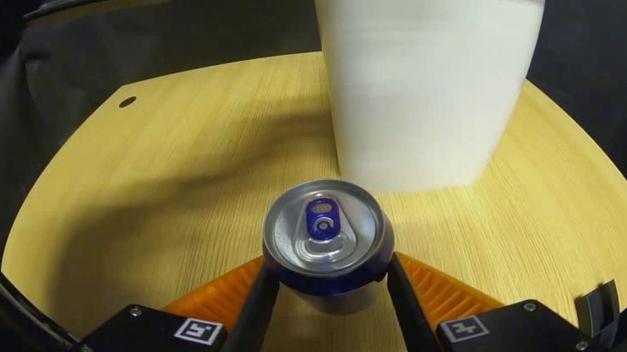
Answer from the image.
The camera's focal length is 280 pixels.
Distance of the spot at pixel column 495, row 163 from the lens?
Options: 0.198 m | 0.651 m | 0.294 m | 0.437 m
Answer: 0.294 m
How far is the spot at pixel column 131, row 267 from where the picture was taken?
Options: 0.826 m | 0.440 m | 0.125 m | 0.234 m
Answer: 0.234 m
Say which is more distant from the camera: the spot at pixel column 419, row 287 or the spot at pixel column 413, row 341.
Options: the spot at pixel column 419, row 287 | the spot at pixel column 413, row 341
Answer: the spot at pixel column 419, row 287
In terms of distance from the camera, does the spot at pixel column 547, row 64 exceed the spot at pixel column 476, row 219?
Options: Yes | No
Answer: Yes
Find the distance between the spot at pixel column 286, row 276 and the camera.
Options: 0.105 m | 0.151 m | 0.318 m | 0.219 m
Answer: 0.105 m
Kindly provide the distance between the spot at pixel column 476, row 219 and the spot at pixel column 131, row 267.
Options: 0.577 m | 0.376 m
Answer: 0.376 m
